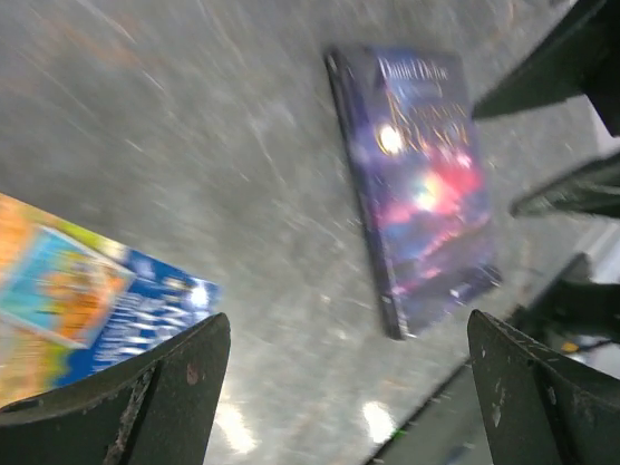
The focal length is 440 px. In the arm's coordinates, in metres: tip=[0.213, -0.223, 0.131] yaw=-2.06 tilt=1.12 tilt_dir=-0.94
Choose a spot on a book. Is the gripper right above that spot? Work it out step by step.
Book: pixel (399, 97)
Where the gripper would land: (200, 315)
Offset right in the image ≈ 0.141 m
Offset up in the image ≈ 0.160 m
Image right, in the arm's axes = (cos(yaw), sin(yaw)) = (cos(-2.06), sin(-2.06)) = (-0.470, -0.883)
Image up, in the arm's axes = (-sin(yaw), cos(yaw)) = (0.883, -0.470)
Move = offset right × image right + offset up × image up = 0.141 × (-0.470, -0.883) + 0.160 × (0.883, -0.470) = (0.075, -0.200) m
New position = tip + move = (0.213, -0.223) + (0.075, -0.200) = (0.288, -0.423) m
Length of the move = √(0.075² + (-0.200)²) = 0.214 m
Lined up (within 0.02 m)? 0.214 ≥ 0.02, so no
